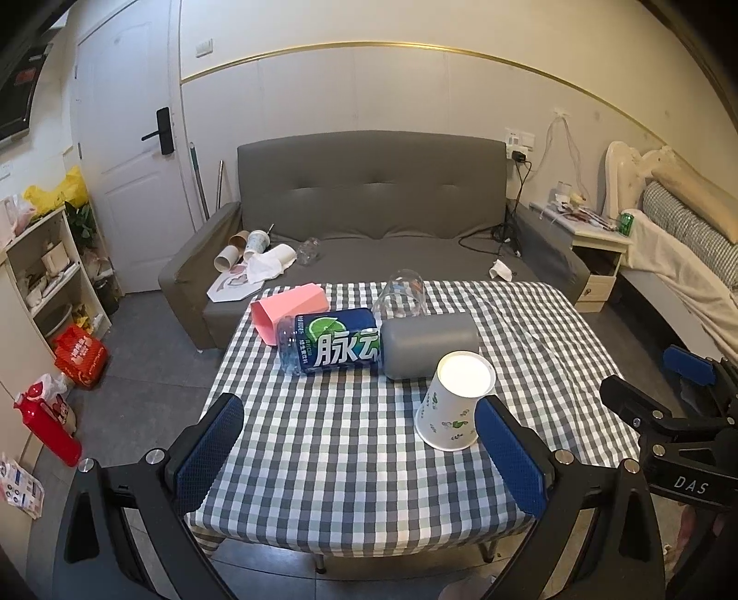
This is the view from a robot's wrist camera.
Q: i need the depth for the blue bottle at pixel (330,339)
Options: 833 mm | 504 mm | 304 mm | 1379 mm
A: 304 mm
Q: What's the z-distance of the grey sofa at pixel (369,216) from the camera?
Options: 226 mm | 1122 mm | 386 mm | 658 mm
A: 1122 mm
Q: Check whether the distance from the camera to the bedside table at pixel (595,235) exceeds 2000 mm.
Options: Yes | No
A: No
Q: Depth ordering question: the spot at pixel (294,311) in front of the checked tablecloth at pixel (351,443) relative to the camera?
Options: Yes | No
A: No
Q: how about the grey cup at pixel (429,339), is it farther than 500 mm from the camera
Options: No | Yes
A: No
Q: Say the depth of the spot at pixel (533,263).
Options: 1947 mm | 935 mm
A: 935 mm
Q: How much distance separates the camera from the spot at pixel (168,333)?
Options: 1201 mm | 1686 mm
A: 1201 mm
